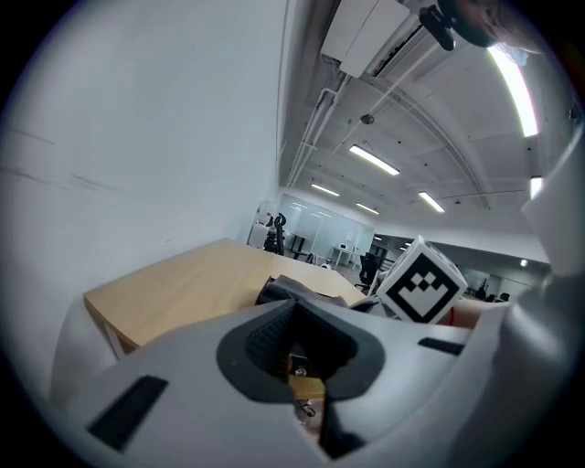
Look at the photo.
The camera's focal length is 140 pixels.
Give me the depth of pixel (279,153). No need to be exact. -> 237 centimeters
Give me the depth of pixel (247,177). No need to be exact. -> 119 centimeters
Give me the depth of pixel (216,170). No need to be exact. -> 63 centimeters
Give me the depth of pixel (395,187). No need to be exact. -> 390 centimeters
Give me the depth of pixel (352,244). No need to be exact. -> 475 centimeters
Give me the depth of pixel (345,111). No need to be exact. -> 213 centimeters
